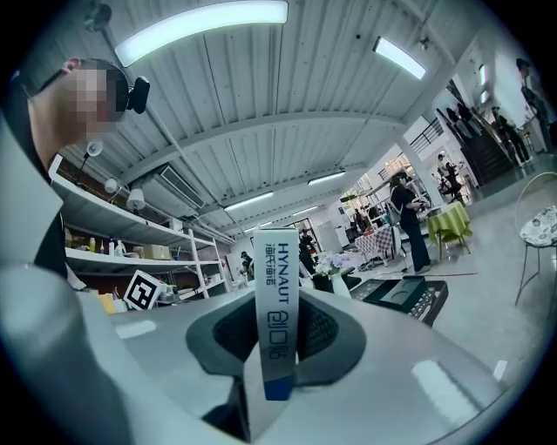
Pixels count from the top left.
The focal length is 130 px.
From this vantage point, how far off is the spot at (248,186) in m? Round it. Number only.
3.1
Guess how far the spot at (182,236) is from the lens. In m, please. Round it. Number only.
1.7
Measure how much further back the spot at (359,269) is relative to the spot at (254,144). In m, please. Round it. Number only.
0.9
